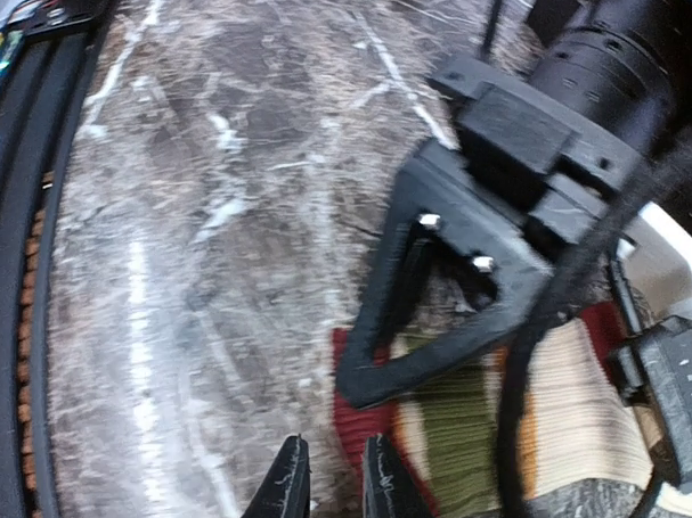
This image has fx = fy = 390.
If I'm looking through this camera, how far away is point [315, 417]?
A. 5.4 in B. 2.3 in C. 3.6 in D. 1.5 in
A. 5.4 in
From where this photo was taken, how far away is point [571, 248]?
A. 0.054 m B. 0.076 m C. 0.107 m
B. 0.076 m
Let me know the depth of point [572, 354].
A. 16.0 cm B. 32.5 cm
A. 16.0 cm
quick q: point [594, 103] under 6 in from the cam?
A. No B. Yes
B. Yes
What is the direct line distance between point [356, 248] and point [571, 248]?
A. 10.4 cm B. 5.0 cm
A. 10.4 cm
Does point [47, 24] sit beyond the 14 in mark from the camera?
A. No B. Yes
A. No
